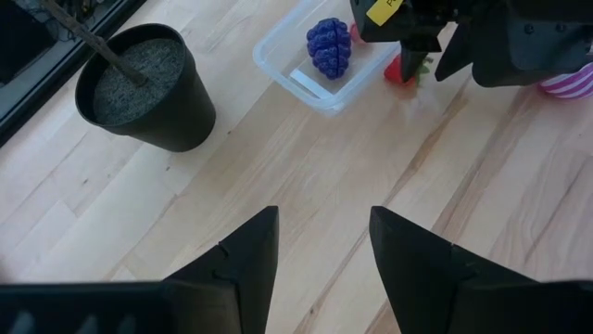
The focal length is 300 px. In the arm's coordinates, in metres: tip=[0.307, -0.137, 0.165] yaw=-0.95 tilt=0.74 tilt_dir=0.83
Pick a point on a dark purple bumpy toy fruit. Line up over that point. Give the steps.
Dark purple bumpy toy fruit: pixel (328, 36)
Spot straight below the gripper: (347, 260)
Error right in the picture ≈ -0.005 m
Error up in the picture ≈ 0.218 m
Picture right, in the arm's axes = (cos(yaw), sin(yaw)) = (cos(-0.95), sin(-0.95)) = (0.582, -0.813)
Picture up, in the arm's axes = (-sin(yaw), cos(yaw)) = (0.813, 0.582)
Move = error right * picture right + error up * picture up = -0.005 * (0.582, -0.813) + 0.218 * (0.813, 0.582) = (0.174, 0.131) m
Goal = tip + move = (0.307, -0.137) + (0.174, 0.131) = (0.481, -0.006) m
Length of the move = sqrt(0.174^2 + 0.131^2) = 0.218 m
Already lined up (within 0.02 m)? 0.218 >= 0.02, so no
